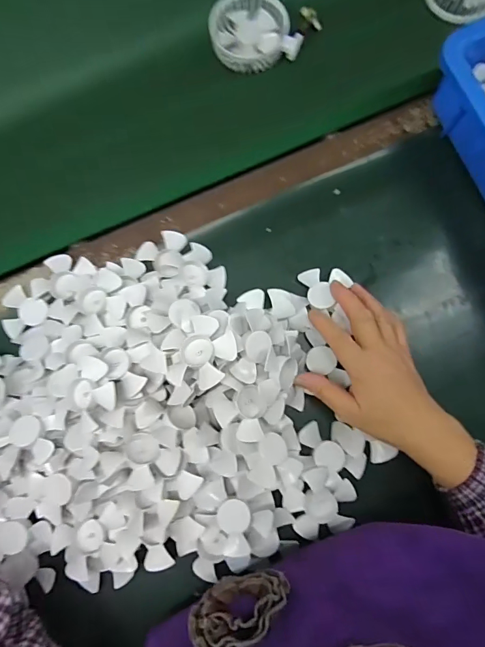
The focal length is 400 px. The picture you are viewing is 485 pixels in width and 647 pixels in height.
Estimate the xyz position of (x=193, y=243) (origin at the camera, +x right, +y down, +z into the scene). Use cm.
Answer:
(-5.5, -8.7, 44.2)

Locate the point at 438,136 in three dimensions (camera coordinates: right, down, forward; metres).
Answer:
(0.227, -0.216, 0.479)

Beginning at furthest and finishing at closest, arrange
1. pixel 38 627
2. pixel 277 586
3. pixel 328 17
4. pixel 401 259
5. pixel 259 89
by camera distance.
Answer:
pixel 259 89, pixel 328 17, pixel 401 259, pixel 38 627, pixel 277 586

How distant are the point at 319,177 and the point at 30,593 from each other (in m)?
0.528

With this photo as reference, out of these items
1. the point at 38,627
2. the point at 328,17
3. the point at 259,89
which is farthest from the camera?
the point at 259,89

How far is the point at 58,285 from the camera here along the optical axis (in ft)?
1.405

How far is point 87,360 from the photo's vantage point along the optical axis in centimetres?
38.0

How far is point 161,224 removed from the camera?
458mm

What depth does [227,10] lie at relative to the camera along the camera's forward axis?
1.634ft

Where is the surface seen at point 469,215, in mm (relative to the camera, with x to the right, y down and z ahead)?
(257, -122, 468)

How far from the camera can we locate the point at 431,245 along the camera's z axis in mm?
466

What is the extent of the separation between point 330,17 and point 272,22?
0.083m

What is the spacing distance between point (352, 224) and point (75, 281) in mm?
314

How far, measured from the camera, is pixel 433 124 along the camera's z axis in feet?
1.572

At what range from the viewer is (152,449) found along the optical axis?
1.220 feet

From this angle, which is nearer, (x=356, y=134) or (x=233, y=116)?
(x=356, y=134)

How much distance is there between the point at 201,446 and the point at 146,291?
168 millimetres

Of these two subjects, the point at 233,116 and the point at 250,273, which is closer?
the point at 250,273

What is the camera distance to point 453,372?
1.417 ft

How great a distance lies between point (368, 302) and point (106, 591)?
38.7 centimetres

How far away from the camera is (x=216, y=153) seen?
615 millimetres

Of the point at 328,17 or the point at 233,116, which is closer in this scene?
the point at 328,17

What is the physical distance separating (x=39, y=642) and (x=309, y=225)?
1.513ft
